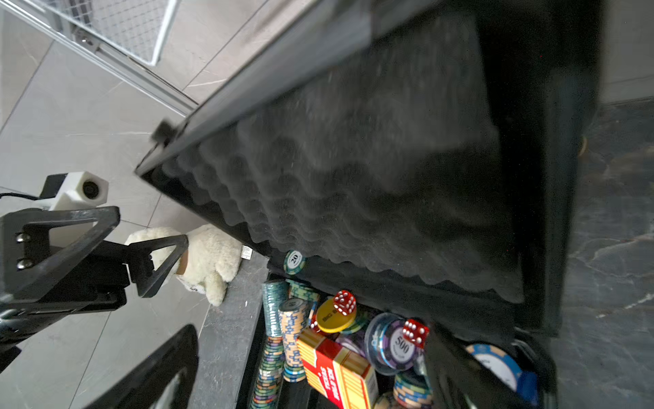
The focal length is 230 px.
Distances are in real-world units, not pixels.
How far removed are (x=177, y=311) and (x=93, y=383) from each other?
187 mm

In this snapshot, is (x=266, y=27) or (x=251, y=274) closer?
(x=266, y=27)

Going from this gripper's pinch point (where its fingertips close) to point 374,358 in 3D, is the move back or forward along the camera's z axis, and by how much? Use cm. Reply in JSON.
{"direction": "back", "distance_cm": 2.2}

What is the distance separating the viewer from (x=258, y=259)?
48.1cm

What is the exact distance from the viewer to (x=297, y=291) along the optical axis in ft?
0.99

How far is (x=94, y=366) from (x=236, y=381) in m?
0.35

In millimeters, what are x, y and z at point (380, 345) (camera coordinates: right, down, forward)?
(56, 116, 201)

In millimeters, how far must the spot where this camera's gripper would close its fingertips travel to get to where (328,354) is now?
161

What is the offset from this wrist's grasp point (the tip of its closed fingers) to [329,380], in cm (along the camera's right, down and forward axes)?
(1.2, 11.6, 13.7)

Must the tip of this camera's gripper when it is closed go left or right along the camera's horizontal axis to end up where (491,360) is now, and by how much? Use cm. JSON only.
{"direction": "right", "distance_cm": 13.6}

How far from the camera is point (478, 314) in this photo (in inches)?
7.47

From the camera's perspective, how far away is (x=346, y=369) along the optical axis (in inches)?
8.30

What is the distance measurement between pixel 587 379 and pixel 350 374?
0.17 meters

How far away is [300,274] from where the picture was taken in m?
0.30

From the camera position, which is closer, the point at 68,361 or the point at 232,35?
the point at 232,35

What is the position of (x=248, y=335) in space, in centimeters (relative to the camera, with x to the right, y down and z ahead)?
(-12.7, 22.7, 42.6)

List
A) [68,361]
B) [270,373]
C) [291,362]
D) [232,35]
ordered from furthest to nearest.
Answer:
[68,361]
[232,35]
[291,362]
[270,373]

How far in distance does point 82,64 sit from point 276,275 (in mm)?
539

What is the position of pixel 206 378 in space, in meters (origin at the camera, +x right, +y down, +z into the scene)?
(-0.228, 0.334, 0.471)

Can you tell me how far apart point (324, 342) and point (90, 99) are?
60.7 cm

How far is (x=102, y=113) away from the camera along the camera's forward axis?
0.47 meters

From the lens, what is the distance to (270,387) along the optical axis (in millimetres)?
63

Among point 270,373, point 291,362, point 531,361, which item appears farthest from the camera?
point 291,362

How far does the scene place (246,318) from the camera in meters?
0.45

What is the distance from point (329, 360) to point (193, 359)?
17.4cm

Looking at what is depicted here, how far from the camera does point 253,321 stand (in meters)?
0.43
